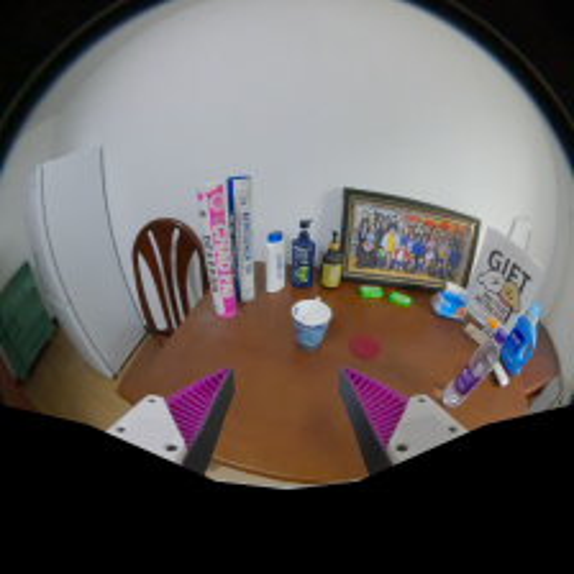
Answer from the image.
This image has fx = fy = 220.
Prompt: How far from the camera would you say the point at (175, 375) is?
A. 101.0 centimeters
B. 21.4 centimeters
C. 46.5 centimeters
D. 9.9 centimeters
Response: C

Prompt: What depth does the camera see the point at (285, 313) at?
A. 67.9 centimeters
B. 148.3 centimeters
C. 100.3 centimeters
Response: A

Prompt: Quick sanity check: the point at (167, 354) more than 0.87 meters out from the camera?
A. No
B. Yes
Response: A

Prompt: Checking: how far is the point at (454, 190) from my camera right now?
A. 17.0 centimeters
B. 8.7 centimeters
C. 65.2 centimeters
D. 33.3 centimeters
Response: C

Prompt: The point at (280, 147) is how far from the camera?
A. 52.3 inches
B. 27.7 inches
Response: B

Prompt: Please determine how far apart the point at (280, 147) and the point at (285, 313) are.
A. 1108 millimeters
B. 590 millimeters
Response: B

